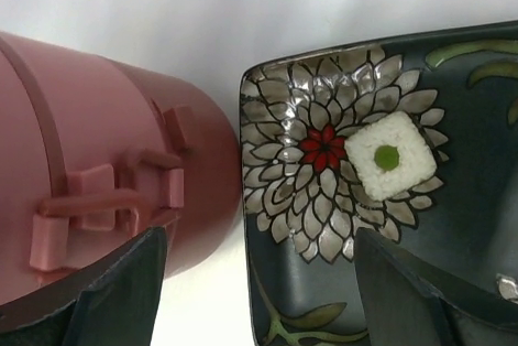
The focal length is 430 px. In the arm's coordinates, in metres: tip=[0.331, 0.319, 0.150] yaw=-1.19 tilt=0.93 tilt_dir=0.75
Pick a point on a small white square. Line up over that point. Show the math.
Small white square: pixel (395, 133)
Where the gripper would land: (354, 208)
Gap right in the image ≈ 0.029 m
Gap up in the image ≈ 0.042 m
Image right, in the arm's axes = (cos(yaw), sin(yaw)) = (cos(-1.19), sin(-1.19)) = (0.372, -0.928)
Image up, in the arm's axes = (-sin(yaw), cos(yaw)) = (0.928, 0.372)
Move = gap right × image right + gap up × image up = 0.029 × (0.372, -0.928) + 0.042 × (0.928, 0.372) = (0.050, -0.011) m
Target = tip + move = (0.331, 0.319) + (0.050, -0.011) = (0.381, 0.308) m
Length of the move = √(0.050² + (-0.011)²) = 0.051 m
Lined up to begin with (within 0.02 m)? 0.051 ≥ 0.02, so no
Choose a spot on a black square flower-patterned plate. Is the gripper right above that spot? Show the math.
Black square flower-patterned plate: pixel (505, 99)
Where the gripper would land: (354, 208)
Gap right in the image ≈ 0.082 m
Gap up in the image ≈ 0.059 m
Image right, in the arm's axes = (cos(yaw), sin(yaw)) = (cos(-1.19), sin(-1.19)) = (0.372, -0.928)
Image up, in the arm's axes = (-sin(yaw), cos(yaw)) = (0.928, 0.372)
Move = gap right × image right + gap up × image up = 0.082 × (0.372, -0.928) + 0.059 × (0.928, 0.372) = (0.085, -0.054) m
Target = tip + move = (0.331, 0.319) + (0.085, -0.054) = (0.416, 0.265) m
Length of the move = √(0.085² + (-0.054)²) = 0.101 m
Lined up (within 0.02 m)? 0.101 ≥ 0.02, so no
